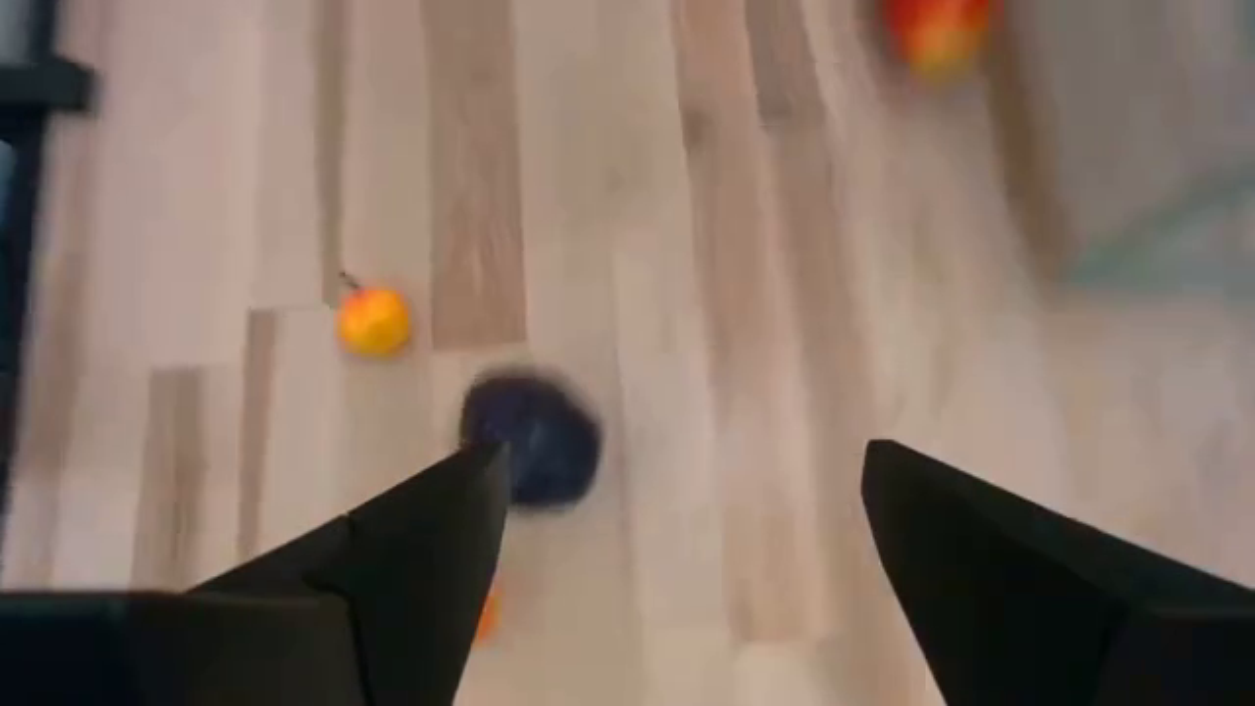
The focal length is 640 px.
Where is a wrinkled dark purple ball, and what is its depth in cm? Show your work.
Position in the image: (520, 412)
Edges: (485, 377), (583, 495)
Span in the image = sqrt((583 - 485)^2 + (495 - 377)^2) = 153 px
Physical span ≈ 6.4 cm
Depth = focal length * physical span / span in the image = 640 * 6.4 / 153 = 26.8 cm
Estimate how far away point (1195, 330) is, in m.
0.338
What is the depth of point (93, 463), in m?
0.283
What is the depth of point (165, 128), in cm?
32.2
